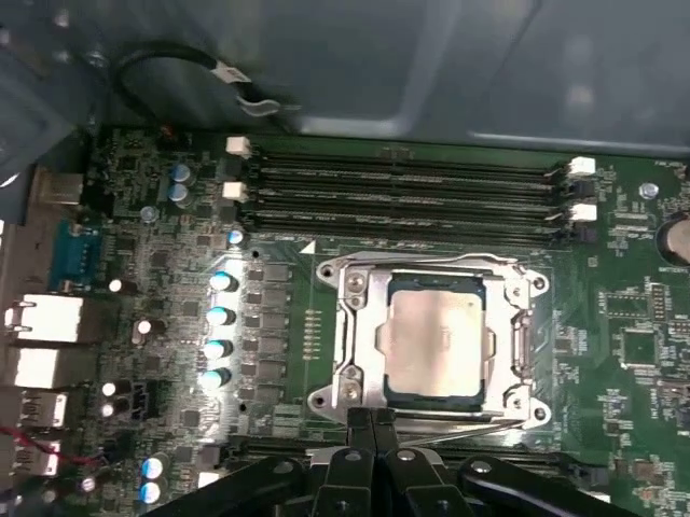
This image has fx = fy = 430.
### Between pixel <397, 393> and pixel <113, 88>, which is further from where the shot was taken?
Options: pixel <397, 393> | pixel <113, 88>
pixel <397, 393>

### Between the green motherboard seen at <635, 355> and pixel <135, 79>, which is further from where the shot was taken?
Options: the green motherboard seen at <635, 355> | pixel <135, 79>
the green motherboard seen at <635, 355>

### From the viewpoint of this shot, is the cpu cover seen at <361, 345> under 40 cm away?
Options: Yes | No
Yes

### Let me know the depth of pixel <273, 131>.
Options: 19.9 cm | 30.3 cm
19.9 cm

